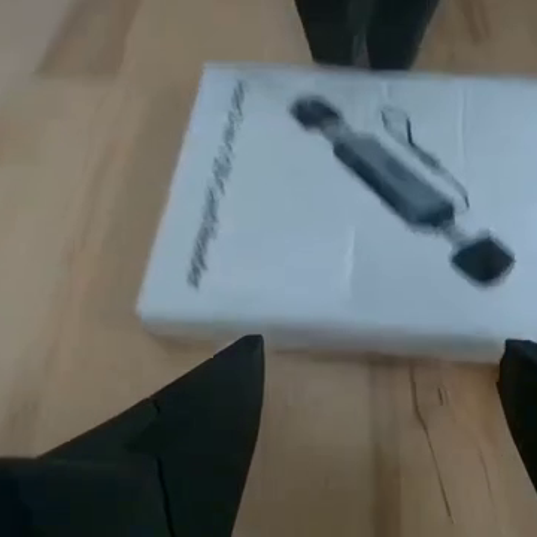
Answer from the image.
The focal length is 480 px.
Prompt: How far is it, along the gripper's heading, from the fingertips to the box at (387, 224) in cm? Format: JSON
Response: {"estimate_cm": 2}

